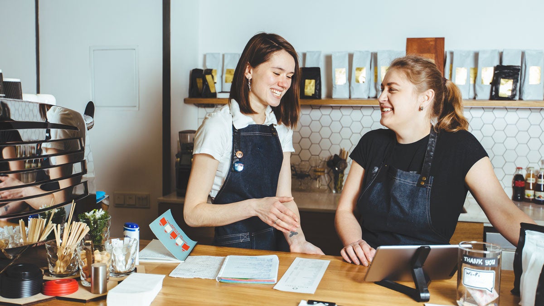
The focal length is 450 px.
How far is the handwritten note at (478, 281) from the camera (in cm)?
117.2
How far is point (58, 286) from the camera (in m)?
1.288
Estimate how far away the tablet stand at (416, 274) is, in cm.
132.5
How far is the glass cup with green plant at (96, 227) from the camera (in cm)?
146.6
